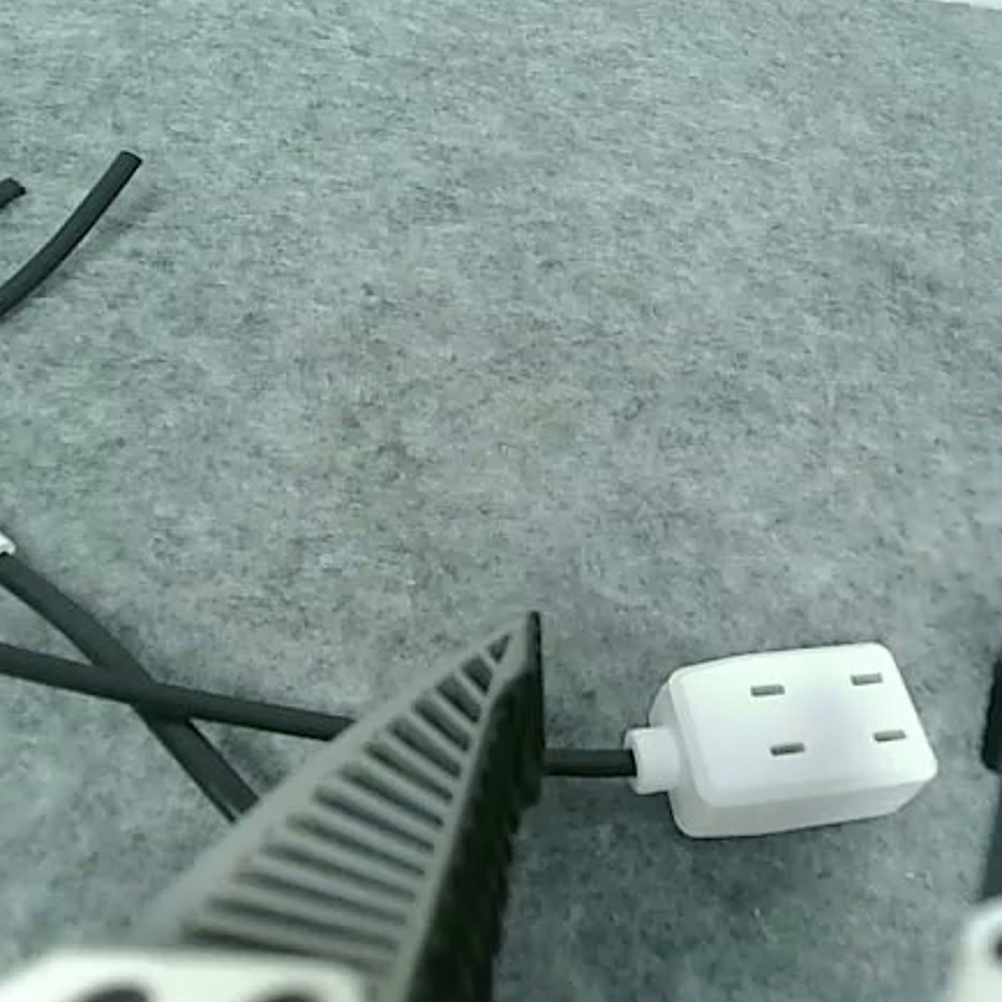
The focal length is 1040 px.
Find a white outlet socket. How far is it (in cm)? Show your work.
Location: (795, 737)
Opposite edges: (634, 763), (917, 720)
Span in pixels = √((917 - 634)² + (763 - 720)²) = 286 px
Actual span ≈ 5.5 cm
Distance = focal length × actual span / span in pixels = 1040 × 5.5 / 286 = 20.0 cm
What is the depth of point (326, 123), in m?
0.296
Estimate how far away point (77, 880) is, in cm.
16.2
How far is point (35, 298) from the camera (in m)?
0.230
